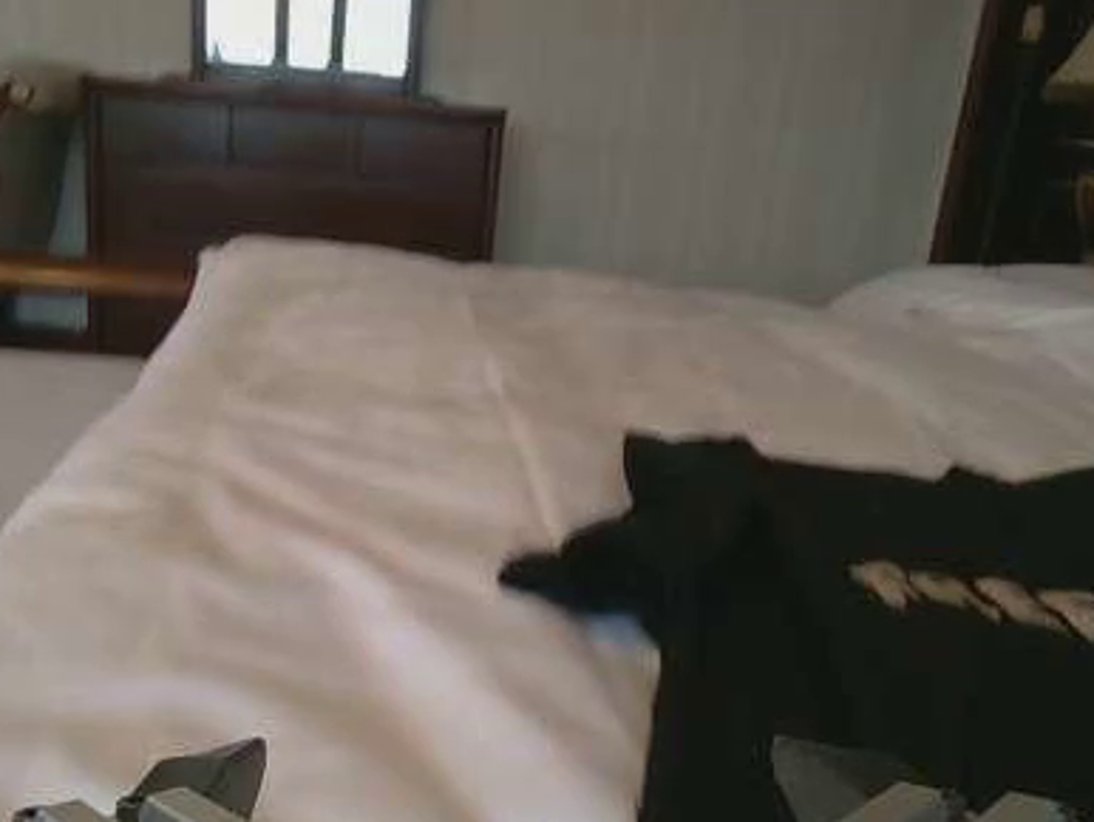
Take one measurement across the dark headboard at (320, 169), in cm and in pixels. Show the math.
True size ≈ 113.3 cm
Opposite edges: (88, 168), (496, 171)
Size in pixels = √((496 - 88)² + (171 - 168)²) = 408 px
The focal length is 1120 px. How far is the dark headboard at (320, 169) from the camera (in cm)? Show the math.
Depth = focal length × true size / size in pixels = 1120 × 113.3 / 408 = 311.0 cm
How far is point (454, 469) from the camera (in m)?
0.695
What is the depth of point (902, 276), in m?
1.864
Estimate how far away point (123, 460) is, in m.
0.672
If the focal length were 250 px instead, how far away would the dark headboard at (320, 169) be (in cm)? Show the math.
Depth = focal length × true size / size in pixels = 250 × 113.3 / 408 = 69.4 cm
